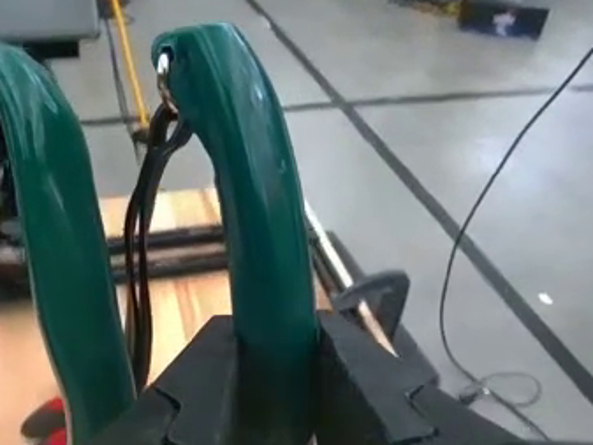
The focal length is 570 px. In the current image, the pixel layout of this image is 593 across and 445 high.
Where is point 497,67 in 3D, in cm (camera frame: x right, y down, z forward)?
(122.8, -96.0, 377.0)

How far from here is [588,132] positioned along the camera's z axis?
3.137 meters

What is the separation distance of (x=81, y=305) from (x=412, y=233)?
7.366ft

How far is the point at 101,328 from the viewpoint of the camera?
9.6cm

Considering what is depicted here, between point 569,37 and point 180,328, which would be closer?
point 180,328

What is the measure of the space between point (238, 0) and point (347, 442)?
15.619 feet

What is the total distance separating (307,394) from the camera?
0.314 ft

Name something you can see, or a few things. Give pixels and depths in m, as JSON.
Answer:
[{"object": "shears", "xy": [238, 167], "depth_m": 0.090}]

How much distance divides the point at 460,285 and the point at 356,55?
2101 mm

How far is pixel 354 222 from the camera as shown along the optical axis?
230.9cm

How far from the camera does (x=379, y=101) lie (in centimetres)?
323.3

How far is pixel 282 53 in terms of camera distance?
3.658 m

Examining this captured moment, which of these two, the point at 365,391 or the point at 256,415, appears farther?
the point at 256,415

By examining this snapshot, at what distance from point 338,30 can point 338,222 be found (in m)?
2.231

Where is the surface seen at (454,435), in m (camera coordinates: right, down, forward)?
(0.017, 0.023, 0.064)

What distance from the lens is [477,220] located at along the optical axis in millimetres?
2416

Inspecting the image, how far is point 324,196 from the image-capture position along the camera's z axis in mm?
2437

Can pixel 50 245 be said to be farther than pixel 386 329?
No
